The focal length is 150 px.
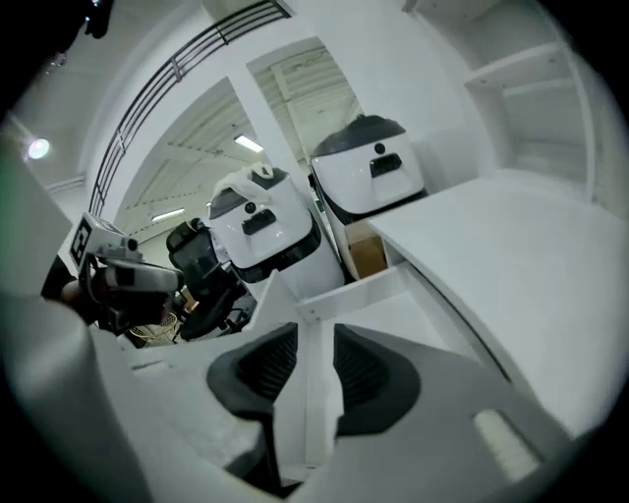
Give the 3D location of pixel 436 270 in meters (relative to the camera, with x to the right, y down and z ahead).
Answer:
(0.130, 0.021, 0.132)

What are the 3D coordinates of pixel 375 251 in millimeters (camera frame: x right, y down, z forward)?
(196, 1, 459)

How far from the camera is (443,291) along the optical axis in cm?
11.7

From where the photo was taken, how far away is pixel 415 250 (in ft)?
0.574

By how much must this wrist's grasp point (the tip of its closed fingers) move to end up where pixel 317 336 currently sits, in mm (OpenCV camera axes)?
(14, 173, 252)

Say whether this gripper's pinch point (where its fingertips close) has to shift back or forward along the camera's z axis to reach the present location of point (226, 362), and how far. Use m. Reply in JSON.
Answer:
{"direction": "back", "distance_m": 0.058}

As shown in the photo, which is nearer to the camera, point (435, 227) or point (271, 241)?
point (435, 227)

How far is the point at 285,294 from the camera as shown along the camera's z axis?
1.159 ft

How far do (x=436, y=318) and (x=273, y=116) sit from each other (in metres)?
1.789

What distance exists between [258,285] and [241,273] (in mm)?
120

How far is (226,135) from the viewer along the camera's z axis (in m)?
2.162

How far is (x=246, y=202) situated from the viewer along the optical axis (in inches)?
25.50

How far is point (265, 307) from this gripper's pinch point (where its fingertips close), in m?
0.181

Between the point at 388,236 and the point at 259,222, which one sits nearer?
the point at 388,236

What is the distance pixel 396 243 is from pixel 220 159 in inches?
161.01

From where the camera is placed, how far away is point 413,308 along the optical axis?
0.303m

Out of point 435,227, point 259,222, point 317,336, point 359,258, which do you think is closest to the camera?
point 435,227

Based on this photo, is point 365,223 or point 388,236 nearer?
point 388,236

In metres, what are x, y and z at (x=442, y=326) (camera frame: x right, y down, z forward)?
(0.232, 0.138, 0.202)

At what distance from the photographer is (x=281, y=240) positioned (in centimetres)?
75.0

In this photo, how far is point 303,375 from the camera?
0.863 feet

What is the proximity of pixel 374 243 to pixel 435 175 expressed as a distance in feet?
2.440

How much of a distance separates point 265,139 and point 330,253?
1249 mm

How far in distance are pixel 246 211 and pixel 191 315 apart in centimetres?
111.9

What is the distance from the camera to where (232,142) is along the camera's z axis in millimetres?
2507

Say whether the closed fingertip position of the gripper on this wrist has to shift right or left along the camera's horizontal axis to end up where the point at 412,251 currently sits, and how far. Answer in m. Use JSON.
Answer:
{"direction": "right", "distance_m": 0.134}

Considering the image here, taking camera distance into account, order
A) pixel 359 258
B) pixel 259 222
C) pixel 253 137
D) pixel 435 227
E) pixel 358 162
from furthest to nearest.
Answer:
pixel 253 137, pixel 259 222, pixel 358 162, pixel 359 258, pixel 435 227
